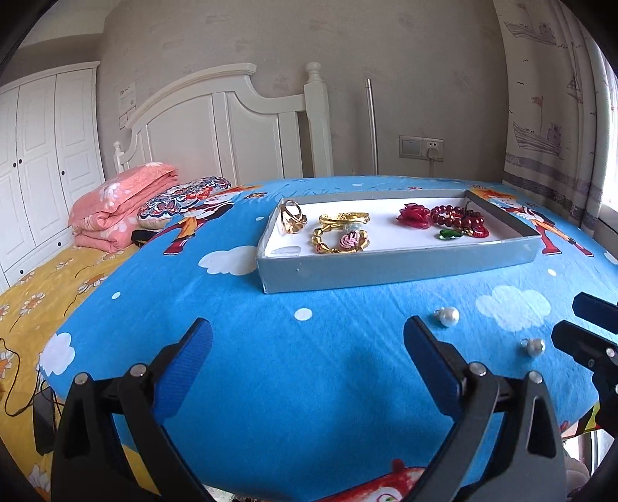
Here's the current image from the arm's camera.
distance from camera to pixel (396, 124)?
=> Somewhere near 75.7 centimetres.
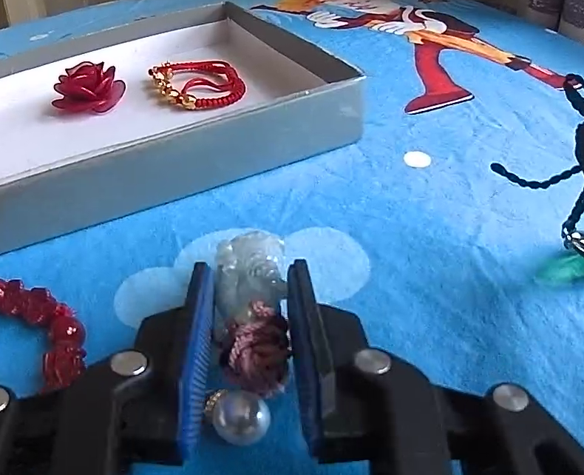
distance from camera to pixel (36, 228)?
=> Somewhere near 15.6 centimetres.
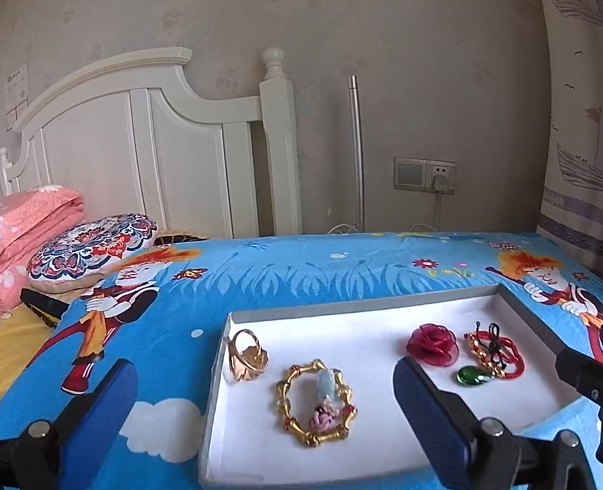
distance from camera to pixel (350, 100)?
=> Somewhere near 72.6 centimetres.
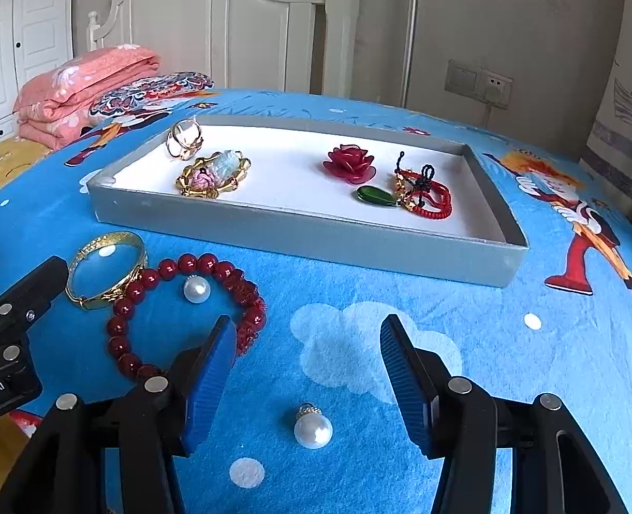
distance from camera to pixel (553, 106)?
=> Somewhere near 58.8 centimetres.
